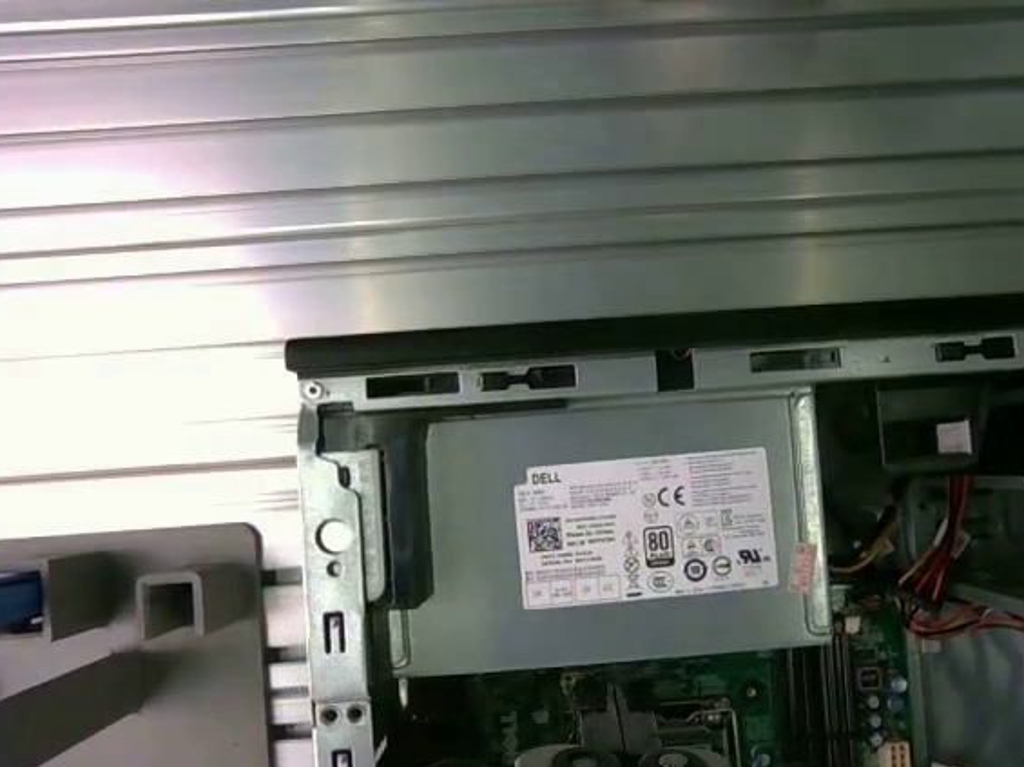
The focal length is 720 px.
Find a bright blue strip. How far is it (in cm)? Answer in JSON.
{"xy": [6, 604], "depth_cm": 30.7}
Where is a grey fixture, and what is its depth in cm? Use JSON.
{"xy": [125, 709], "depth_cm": 34.9}
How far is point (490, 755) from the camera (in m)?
0.350
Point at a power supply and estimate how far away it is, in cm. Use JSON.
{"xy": [613, 546], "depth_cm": 21.6}
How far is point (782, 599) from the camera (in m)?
0.217
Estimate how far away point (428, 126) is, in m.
0.381
